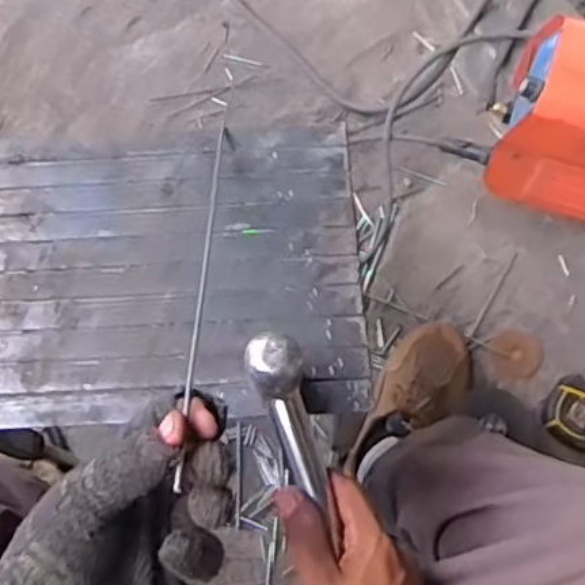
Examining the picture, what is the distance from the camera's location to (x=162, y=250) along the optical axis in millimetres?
621

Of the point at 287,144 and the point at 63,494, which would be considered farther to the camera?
the point at 287,144

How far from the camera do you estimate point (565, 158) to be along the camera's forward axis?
83.6 cm

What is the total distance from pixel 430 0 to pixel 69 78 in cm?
56.4

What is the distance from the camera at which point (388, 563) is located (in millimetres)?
453

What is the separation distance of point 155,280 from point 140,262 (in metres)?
0.02

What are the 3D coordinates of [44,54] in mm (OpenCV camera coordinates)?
(-395, -378, 1158)

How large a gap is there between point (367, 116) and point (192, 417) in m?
0.82

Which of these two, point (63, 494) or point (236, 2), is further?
point (236, 2)

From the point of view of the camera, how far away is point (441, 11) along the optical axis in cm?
109.9

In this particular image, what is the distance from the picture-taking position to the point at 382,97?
44.57 inches

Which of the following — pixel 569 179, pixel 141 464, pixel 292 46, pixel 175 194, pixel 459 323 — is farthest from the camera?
pixel 292 46

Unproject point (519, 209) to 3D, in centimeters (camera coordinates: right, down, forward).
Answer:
(31.3, -11.6, 105.1)

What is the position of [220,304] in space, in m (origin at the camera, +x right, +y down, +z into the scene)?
(-0.058, 0.009, 0.606)

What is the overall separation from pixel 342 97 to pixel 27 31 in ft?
1.72

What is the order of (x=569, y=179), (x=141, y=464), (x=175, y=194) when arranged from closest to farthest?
(x=141, y=464)
(x=175, y=194)
(x=569, y=179)

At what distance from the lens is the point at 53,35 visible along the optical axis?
1.17 m

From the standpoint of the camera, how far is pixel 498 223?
3.444 feet

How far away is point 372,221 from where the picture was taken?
1.05 m

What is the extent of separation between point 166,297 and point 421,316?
48.8 cm

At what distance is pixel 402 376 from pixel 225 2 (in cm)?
67.7

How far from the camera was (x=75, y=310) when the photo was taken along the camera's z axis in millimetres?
602

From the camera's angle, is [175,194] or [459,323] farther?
[459,323]
